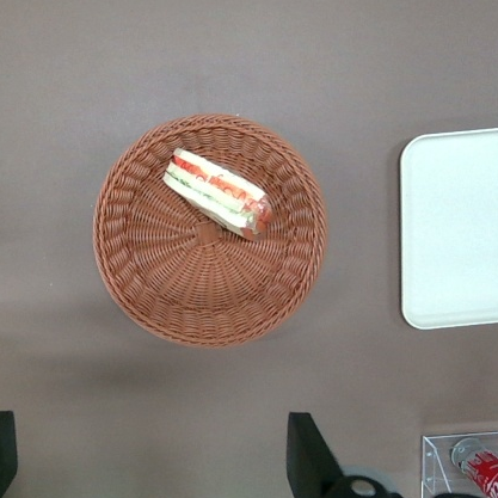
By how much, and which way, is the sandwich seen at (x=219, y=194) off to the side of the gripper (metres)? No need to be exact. Right 0.05 m
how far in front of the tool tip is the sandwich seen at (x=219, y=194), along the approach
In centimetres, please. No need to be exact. 38 cm
